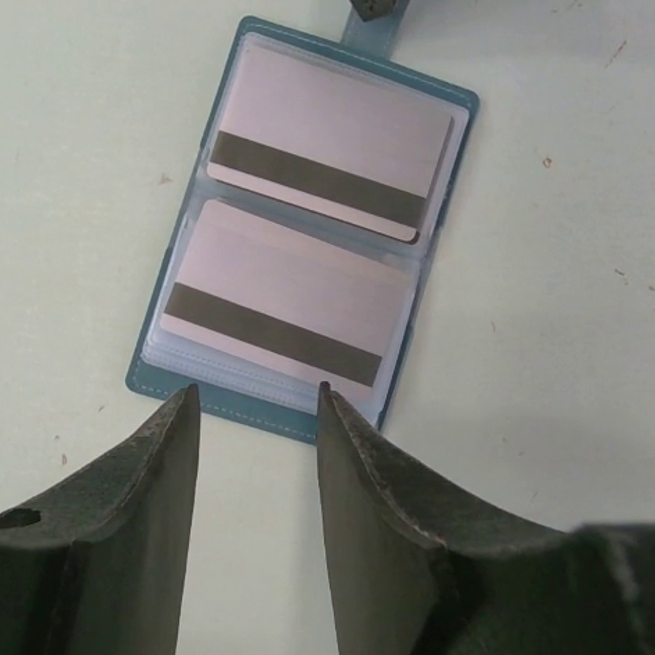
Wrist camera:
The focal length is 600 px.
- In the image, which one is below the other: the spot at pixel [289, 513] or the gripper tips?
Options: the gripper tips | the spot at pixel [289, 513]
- the spot at pixel [289, 513]
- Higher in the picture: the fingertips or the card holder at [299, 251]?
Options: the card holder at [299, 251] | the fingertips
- the card holder at [299, 251]
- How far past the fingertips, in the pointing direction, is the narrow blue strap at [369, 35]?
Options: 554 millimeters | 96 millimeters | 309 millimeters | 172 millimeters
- 172 millimeters
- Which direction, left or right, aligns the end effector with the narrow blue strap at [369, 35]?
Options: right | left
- right
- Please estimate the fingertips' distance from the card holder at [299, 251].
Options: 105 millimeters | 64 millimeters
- 105 millimeters
